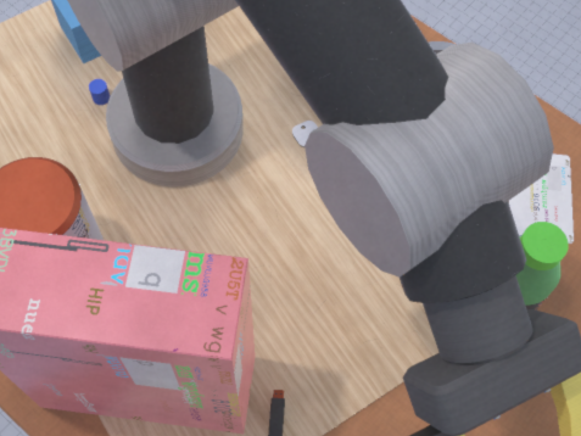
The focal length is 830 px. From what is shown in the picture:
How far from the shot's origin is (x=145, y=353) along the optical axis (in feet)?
1.502

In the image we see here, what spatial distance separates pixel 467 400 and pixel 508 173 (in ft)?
0.397

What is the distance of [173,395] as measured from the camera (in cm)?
53.9

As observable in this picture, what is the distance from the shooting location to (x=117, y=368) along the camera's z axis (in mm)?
495

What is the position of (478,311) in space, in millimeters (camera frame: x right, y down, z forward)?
(99, 49, 437)

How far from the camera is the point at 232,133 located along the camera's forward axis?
2.304 feet

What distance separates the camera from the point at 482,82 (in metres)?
0.419

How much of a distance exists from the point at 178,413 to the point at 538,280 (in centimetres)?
26.7

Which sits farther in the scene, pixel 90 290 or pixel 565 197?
pixel 565 197

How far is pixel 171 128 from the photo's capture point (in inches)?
26.57

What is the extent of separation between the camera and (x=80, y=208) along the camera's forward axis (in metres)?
0.592

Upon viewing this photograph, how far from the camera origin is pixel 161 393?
541 millimetres

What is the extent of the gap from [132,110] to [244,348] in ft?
0.842

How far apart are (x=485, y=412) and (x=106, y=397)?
0.869 ft

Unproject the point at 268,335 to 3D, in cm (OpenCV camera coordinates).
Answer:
(-1.8, 9.4, 66.1)
